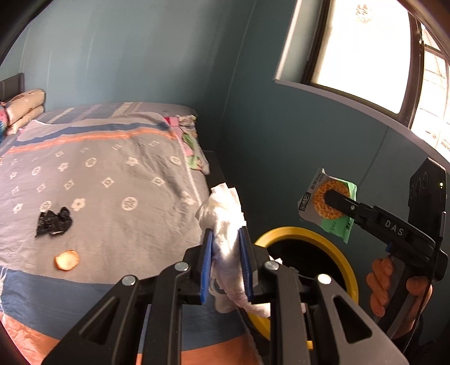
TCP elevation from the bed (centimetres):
20.6
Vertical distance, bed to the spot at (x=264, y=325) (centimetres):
6.2
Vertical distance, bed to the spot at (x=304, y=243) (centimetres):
2.7
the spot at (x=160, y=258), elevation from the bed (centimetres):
0.0
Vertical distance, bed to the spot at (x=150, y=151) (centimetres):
2.6
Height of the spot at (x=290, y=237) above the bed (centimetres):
3.8
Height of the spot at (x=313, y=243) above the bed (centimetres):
3.4
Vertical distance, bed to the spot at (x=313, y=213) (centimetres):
19.8
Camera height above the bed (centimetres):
31.3
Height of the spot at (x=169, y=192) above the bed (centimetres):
0.0
